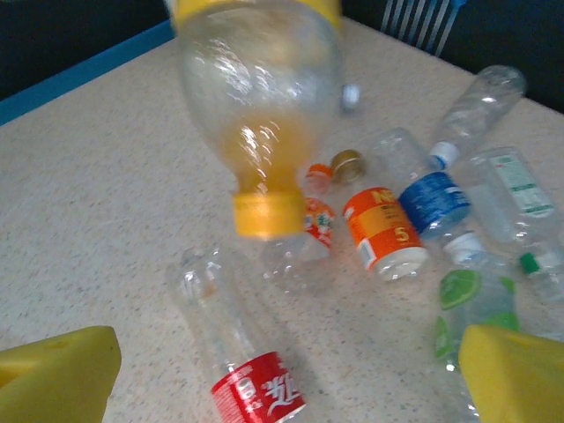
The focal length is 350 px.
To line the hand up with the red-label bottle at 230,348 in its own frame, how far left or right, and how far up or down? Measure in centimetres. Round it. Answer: left by 5 cm; down by 18 cm
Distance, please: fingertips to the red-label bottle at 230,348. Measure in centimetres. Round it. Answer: 25 cm
